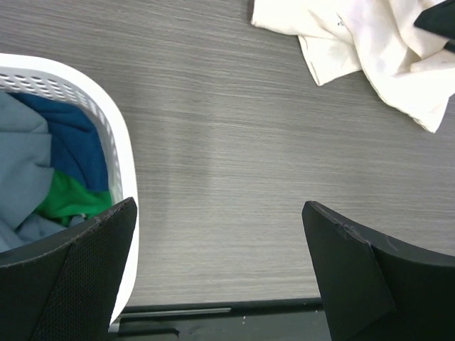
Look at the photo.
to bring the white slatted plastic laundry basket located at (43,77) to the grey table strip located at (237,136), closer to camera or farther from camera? farther
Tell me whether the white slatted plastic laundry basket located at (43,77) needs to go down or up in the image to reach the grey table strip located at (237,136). down
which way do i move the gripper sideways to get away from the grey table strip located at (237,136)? left
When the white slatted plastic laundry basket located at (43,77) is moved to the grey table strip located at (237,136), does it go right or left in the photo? right
